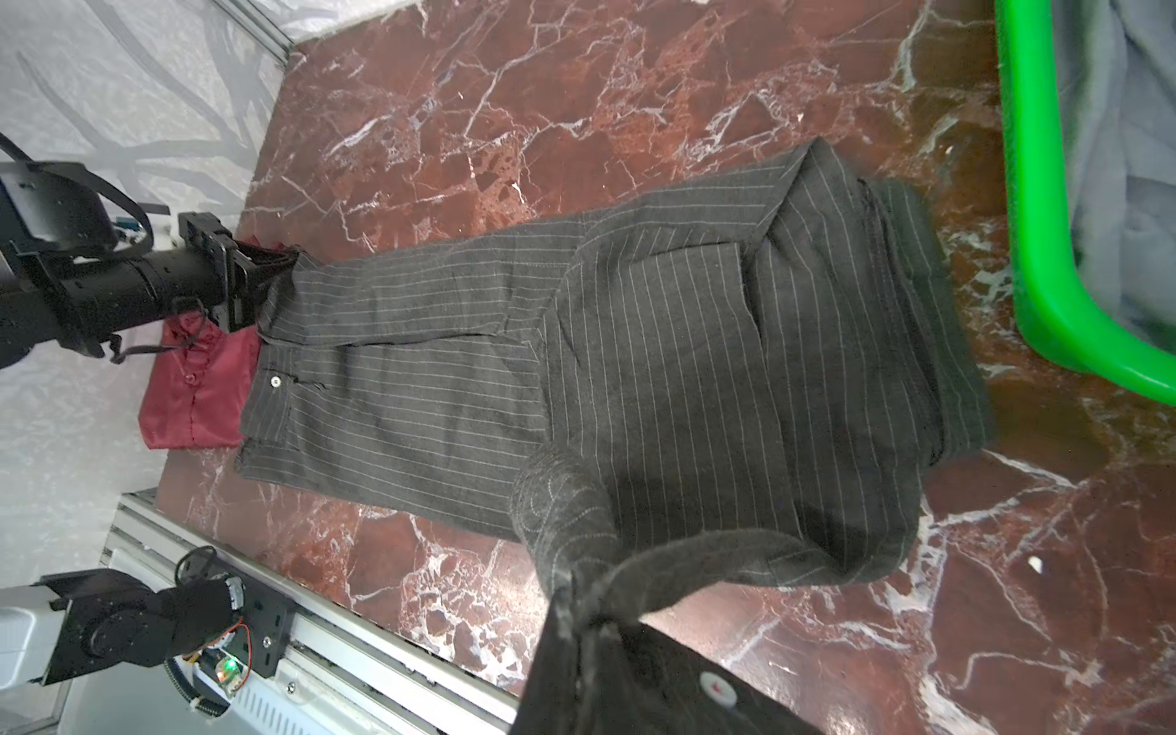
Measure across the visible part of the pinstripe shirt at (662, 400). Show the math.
Real size ≈ 60.5 cm
Opposite edges: (293, 485), (960, 332)
Apparent size = √((960 - 293)² + (485 - 332)²) = 684 px
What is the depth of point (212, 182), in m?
0.673
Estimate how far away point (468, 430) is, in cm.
39.0
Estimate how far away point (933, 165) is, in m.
0.289
